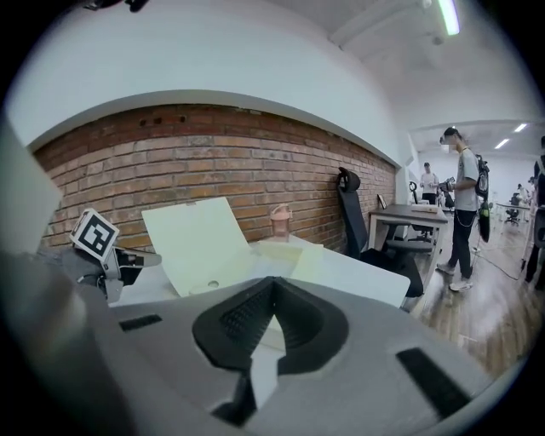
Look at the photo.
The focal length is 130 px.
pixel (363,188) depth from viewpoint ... 1166 millimetres
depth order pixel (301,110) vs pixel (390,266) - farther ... pixel (390,266)
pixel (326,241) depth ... 937 millimetres
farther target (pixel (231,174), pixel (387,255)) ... pixel (387,255)
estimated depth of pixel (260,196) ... 649 millimetres
